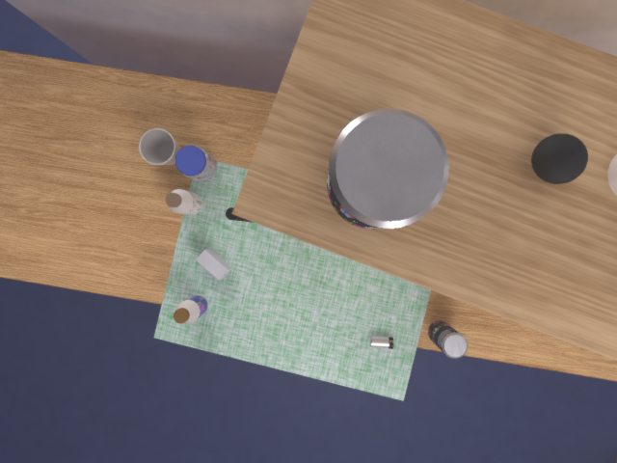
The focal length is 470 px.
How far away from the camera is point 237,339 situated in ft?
3.603

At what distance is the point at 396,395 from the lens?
108.9 cm

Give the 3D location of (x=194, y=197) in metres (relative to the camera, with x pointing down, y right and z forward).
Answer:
(-0.075, -0.250, 1.032)

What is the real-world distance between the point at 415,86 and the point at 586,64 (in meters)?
0.142

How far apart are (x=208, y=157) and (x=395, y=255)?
70.6cm

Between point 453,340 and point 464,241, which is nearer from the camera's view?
point 464,241

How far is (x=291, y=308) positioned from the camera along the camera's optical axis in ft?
3.592

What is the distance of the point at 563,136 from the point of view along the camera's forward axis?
362 mm

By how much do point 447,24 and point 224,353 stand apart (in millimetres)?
895

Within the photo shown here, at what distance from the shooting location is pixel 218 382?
6.267ft

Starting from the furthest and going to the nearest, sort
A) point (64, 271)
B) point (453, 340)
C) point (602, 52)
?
point (64, 271)
point (453, 340)
point (602, 52)

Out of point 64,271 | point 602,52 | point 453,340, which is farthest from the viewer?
point 64,271

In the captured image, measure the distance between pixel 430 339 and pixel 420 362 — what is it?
0.877 meters

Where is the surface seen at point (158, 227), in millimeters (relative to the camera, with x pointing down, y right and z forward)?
(-10, -351, 1105)

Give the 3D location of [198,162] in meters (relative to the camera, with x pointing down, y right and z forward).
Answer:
(-0.145, -0.232, 0.991)

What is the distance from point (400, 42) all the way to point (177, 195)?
2.168ft

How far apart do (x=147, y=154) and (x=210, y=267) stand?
11.24 inches

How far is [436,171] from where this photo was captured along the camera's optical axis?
287 mm

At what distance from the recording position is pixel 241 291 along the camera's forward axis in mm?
1098

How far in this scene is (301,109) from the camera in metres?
0.400

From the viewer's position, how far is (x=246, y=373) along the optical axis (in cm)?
190.7

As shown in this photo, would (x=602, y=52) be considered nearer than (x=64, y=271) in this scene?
Yes
